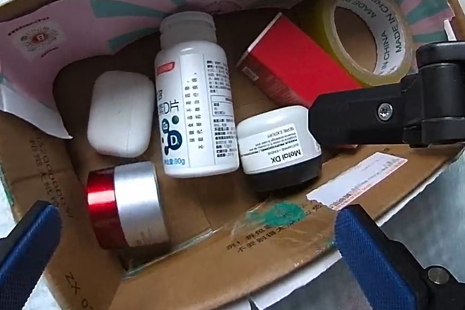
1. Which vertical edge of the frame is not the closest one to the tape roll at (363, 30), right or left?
Left
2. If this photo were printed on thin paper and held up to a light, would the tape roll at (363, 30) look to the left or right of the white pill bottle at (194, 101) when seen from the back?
Left
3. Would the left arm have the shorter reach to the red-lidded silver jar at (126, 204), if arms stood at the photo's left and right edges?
Yes
